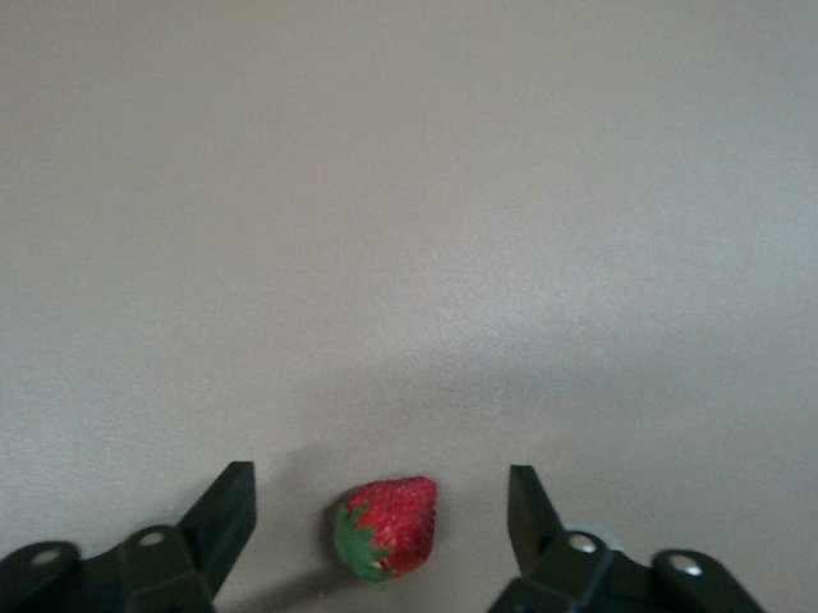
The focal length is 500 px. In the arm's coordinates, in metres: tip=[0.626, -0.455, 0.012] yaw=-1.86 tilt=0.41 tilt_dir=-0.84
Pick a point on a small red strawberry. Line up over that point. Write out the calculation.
Small red strawberry: pixel (385, 524)
Spot straight below the gripper: (381, 499)
Error right in the picture ≈ 0.000 m
Error up in the picture ≈ -0.006 m
Picture right, in the arm's axes = (cos(yaw), sin(yaw)) = (cos(-1.86), sin(-1.86)) = (-0.285, -0.958)
Picture up, in the arm's axes = (-sin(yaw), cos(yaw)) = (0.958, -0.285)
Move = error right * picture right + error up * picture up = 0.000 * (-0.285, -0.958) + (-0.006) * (0.958, -0.285) = (-0.006, 0.002) m
New position = tip + move = (0.626, -0.455) + (-0.006, 0.002) = (0.620, -0.453) m
Length of the move = sqrt((-0.006)^2 + 0.002^2) = 0.006 m
Lined up to begin with (within 0.02 m)? 0.006 < 0.02, so yes
